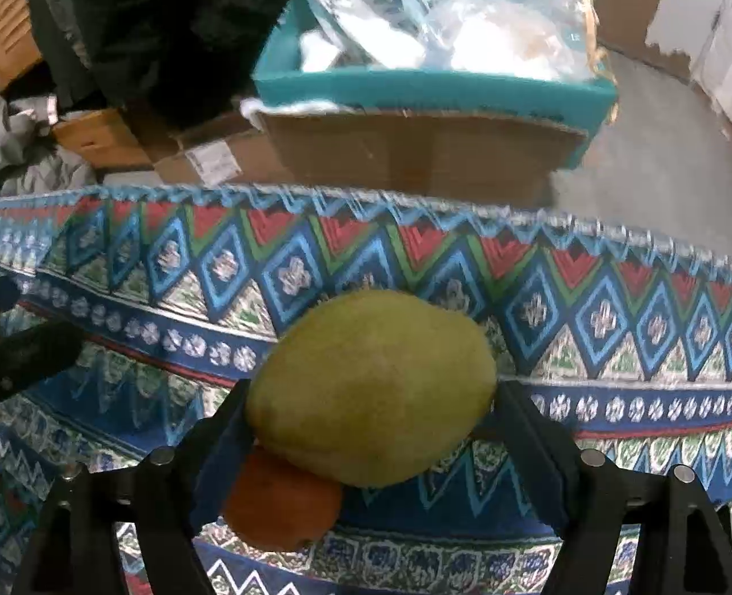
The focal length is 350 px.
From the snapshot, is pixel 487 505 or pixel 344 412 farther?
pixel 487 505

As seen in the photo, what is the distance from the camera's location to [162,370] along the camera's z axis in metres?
0.15

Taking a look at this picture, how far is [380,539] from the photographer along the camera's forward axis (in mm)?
126

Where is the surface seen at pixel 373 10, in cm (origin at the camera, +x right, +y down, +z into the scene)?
(0.4, -30.1, 28.0)

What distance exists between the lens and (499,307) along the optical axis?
14.3 centimetres

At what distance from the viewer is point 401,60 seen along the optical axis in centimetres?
29.5

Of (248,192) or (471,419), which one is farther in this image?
(248,192)

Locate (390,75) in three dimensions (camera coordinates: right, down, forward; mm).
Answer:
(18, -187, 255)

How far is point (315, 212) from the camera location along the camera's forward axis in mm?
160

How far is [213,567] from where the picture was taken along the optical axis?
0.12 m

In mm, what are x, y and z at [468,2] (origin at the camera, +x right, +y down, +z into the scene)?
(96, -287, 243)

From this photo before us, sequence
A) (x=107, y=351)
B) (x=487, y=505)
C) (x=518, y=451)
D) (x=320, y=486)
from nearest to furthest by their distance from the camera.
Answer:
(x=518, y=451) → (x=320, y=486) → (x=487, y=505) → (x=107, y=351)

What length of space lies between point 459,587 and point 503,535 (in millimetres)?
32

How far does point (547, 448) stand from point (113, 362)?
0.651ft

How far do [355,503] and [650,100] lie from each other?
54.67 inches

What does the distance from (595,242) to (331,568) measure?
0.19 metres

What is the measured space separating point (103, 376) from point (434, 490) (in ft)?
0.58

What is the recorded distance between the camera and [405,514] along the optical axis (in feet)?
0.43

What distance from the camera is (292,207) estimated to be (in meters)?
0.16

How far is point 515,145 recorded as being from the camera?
12.43 inches

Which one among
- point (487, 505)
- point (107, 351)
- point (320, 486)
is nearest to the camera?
point (320, 486)

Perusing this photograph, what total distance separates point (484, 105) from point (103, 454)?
0.38 meters

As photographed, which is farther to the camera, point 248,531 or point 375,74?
point 375,74
